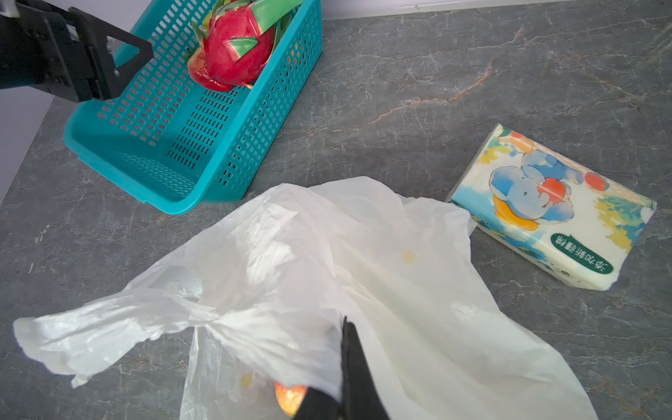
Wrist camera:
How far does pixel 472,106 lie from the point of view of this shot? 31.4 cm
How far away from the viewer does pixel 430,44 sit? 35.3 cm
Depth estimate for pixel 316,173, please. 33.9 cm
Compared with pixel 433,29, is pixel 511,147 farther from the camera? no
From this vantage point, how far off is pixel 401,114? 33.3 cm
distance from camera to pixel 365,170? 32.3 cm
